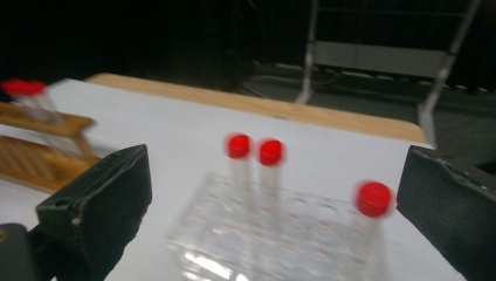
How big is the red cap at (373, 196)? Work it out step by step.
Actual span ~ 2.2 cm
Edges: (367, 216), (379, 182)
Apparent span = sqrt((379 - 367)**2 + (216 - 182)**2) = 36 px
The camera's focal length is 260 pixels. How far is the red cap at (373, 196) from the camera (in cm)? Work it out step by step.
Distance from the camera = focal length * actual span / apparent span = 260 * 2.2 / 36 = 15.9 cm
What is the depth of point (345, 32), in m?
1.75
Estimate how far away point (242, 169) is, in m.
0.20
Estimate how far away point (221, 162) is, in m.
0.37
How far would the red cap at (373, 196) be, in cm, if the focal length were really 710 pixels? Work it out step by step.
Distance from the camera = focal length * actual span / apparent span = 710 * 2.2 / 36 = 43.4 cm
